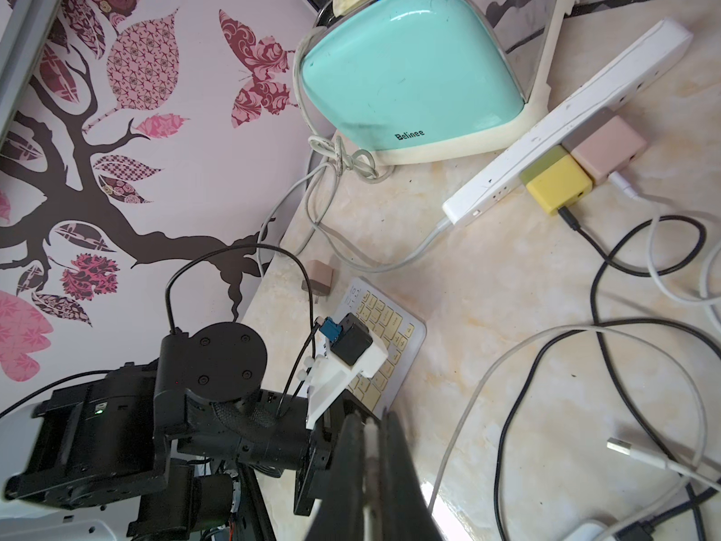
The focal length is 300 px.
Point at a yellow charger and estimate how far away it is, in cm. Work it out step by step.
Position in the image: (557, 185)
Edge pixels: (538, 159), (574, 202)
Size in the image = √((574 − 538)² + (202 − 159)²) = 56 px
Actual size ≈ 4.9 cm
Depth = focal length × actual size / size in the image = 300 × 4.9 / 56 = 26.2 cm
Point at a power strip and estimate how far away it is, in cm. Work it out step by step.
Position in the image: (566, 111)
Edge pixels: (552, 110), (578, 141)
Size in the image = √((578 − 552)² + (141 − 110)²) = 40 px
Actual size ≈ 3.5 cm
Depth = focal length × actual size / size in the image = 300 × 3.5 / 40 = 26.2 cm
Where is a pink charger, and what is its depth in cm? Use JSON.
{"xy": [607, 145], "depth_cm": 25.4}
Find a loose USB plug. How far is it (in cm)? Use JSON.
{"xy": [618, 445], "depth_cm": 21.2}
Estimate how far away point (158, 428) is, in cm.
21.5
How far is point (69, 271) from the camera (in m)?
0.529
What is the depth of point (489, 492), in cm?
25.6
